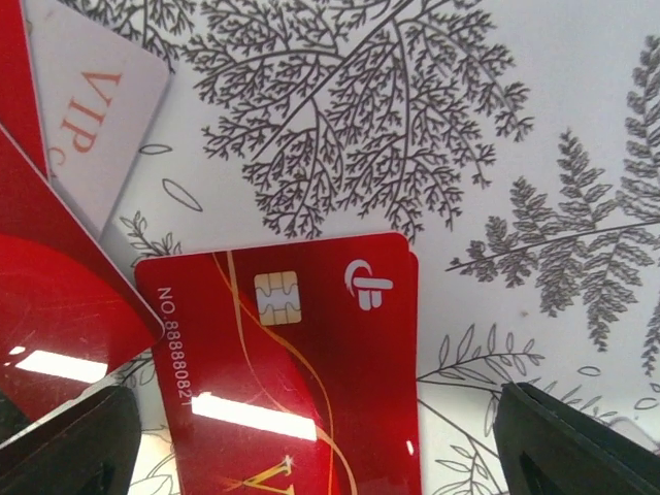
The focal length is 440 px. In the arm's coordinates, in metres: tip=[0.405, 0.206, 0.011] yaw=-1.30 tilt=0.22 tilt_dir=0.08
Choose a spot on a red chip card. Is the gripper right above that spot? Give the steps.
Red chip card: at (286, 371)
Spot straight below the gripper: (321, 405)
Gap right in the image ≈ -0.007 m
Gap up in the image ≈ 0.008 m
Image right, in the arm's axes = (cos(yaw), sin(yaw)) = (cos(-1.30), sin(-1.30)) = (0.267, -0.964)
Image up, in the arm's axes = (-sin(yaw), cos(yaw)) = (0.964, 0.267)
Move = gap right · image right + gap up · image up = -0.007 · (0.267, -0.964) + 0.008 · (0.964, 0.267) = (0.006, 0.009) m
Goal = tip + move = (0.405, 0.206) + (0.006, 0.009) = (0.411, 0.215) m
Length of the move = √(0.006² + 0.009²) = 0.011 m
Lined up (within 0.02 m)? 0.011 < 0.02, so yes
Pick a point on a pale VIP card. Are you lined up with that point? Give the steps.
Pale VIP card: at (95, 113)
Spot straight below the gripper: (321, 405)
Gap right in the image ≈ -0.040 m
Gap up in the image ≈ 0.062 m
Image right, in the arm's axes = (cos(yaw), sin(yaw)) = (cos(-1.30), sin(-1.30)) = (0.267, -0.964)
Image up, in the arm's axes = (-sin(yaw), cos(yaw)) = (0.964, 0.267)
Move = gap right · image right + gap up · image up = -0.040 · (0.267, -0.964) + 0.062 · (0.964, 0.267) = (0.049, 0.055) m
Goal = tip + move = (0.405, 0.206) + (0.049, 0.055) = (0.454, 0.261) m
Length of the move = √(0.049² + 0.055²) = 0.074 m
Lined up (within 0.02 m)? 0.074 ≥ 0.02, so no
